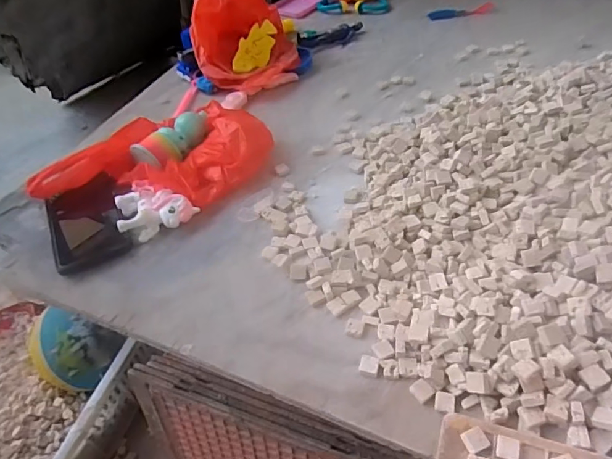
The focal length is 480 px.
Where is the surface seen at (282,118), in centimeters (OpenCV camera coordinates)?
(-3.4, -16.1, 69.0)

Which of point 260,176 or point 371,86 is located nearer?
point 260,176

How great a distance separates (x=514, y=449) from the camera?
13.33 inches

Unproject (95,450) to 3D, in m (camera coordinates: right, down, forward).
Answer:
(-0.373, 0.391, 0.844)

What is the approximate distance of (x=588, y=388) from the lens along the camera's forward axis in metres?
0.351

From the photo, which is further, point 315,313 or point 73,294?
point 73,294

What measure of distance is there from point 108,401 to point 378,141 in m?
0.665

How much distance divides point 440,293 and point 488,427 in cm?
11.9

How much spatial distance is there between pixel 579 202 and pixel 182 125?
0.468 m

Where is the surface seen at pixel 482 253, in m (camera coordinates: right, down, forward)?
(0.169, 0.023, 0.457)

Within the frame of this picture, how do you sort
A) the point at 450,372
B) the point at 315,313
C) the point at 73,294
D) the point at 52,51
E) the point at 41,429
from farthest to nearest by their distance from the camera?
the point at 52,51 → the point at 41,429 → the point at 73,294 → the point at 315,313 → the point at 450,372

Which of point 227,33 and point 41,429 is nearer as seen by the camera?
point 227,33

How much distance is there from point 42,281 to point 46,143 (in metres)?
1.218

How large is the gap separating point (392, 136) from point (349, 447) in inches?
14.59

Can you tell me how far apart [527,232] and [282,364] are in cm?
26.1

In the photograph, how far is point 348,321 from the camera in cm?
43.6

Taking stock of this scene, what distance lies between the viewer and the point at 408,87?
28.45 inches

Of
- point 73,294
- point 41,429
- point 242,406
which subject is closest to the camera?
point 73,294

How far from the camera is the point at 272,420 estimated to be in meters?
0.550

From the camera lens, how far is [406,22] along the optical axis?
2.849 feet

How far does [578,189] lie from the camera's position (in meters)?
0.461

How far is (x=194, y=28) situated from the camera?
71.5cm

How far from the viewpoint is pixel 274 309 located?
0.462 metres
